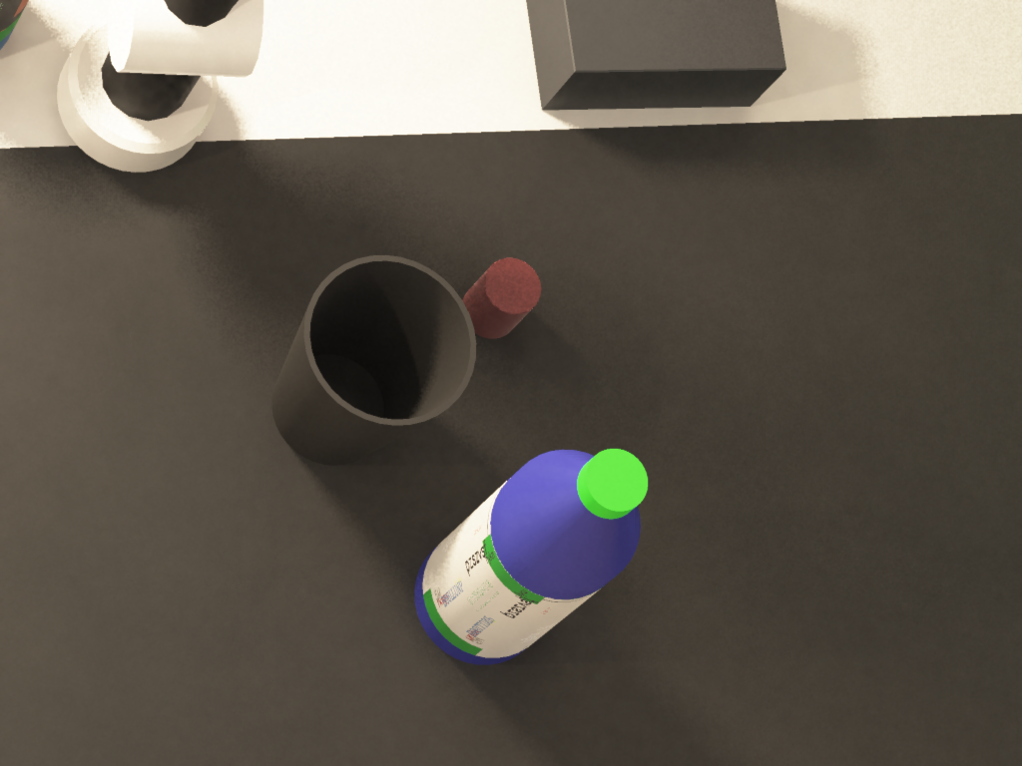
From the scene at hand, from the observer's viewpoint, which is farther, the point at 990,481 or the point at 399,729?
the point at 990,481

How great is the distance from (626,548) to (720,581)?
0.20 meters

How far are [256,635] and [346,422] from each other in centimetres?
12.7

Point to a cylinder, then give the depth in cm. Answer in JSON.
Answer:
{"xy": [502, 297], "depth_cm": 217.7}

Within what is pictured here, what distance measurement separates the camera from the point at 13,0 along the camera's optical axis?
2093 millimetres

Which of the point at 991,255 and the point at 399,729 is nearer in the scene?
the point at 399,729

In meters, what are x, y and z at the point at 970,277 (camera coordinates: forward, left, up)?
(2.310, -0.247, 0.057)

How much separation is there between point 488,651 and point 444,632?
0.02 metres

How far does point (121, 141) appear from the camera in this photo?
2148 millimetres

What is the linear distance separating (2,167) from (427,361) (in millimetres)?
238

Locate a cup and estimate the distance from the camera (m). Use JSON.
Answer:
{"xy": [372, 359], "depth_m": 2.172}

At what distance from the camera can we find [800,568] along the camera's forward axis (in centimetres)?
222.7

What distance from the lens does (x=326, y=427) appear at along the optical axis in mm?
2098

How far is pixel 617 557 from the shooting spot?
201.8 cm

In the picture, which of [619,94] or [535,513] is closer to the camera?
[535,513]

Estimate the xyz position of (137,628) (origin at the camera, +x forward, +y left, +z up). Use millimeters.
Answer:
(2108, 183, -121)

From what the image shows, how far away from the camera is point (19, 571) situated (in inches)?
82.62

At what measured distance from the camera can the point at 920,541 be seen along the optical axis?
2.25 m

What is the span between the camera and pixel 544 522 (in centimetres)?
200.3
